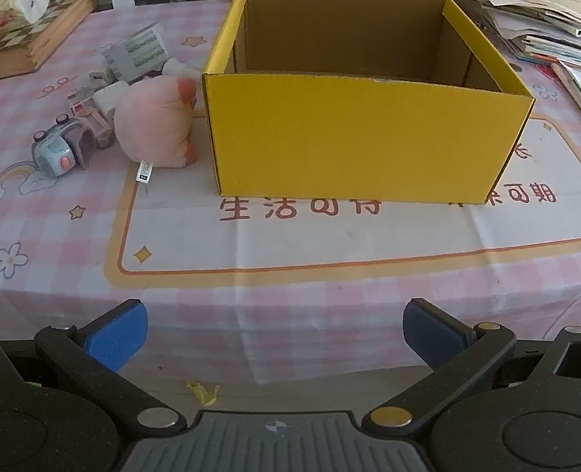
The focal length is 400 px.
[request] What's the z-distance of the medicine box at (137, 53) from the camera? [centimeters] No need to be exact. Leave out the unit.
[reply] 39
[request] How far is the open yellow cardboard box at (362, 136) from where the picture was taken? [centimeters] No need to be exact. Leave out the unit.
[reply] 28
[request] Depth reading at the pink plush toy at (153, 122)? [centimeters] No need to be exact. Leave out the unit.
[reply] 31
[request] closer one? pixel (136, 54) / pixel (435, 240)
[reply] pixel (435, 240)
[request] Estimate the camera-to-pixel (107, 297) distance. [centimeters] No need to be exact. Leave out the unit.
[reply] 27
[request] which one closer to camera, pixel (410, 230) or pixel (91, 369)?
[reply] pixel (91, 369)
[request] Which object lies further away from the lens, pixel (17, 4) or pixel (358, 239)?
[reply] pixel (17, 4)
